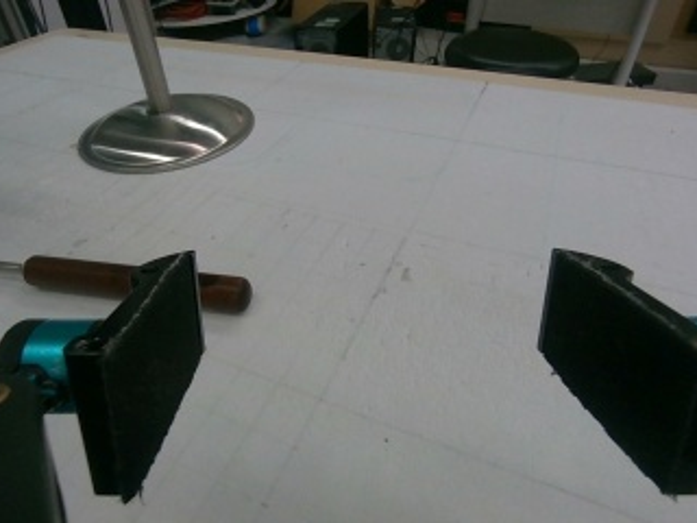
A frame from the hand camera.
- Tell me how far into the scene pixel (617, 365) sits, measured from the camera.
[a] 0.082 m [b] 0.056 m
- a
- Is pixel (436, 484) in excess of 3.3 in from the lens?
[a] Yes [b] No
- a
